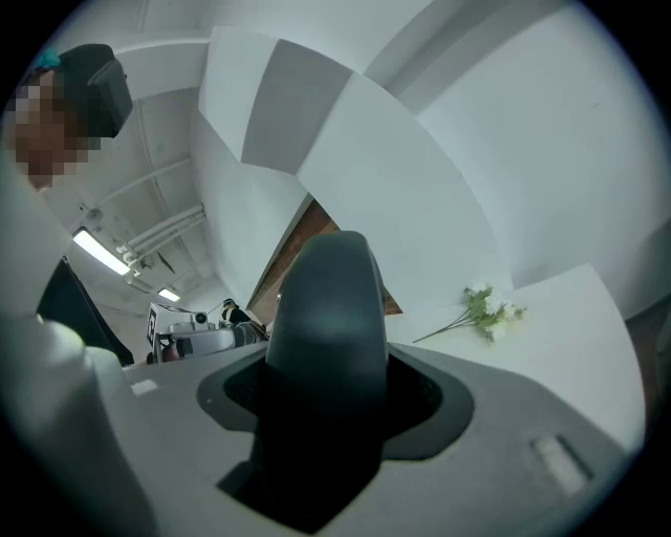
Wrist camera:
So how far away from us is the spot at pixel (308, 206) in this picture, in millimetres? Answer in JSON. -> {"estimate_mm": 790}
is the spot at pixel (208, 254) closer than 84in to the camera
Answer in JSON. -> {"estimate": false}
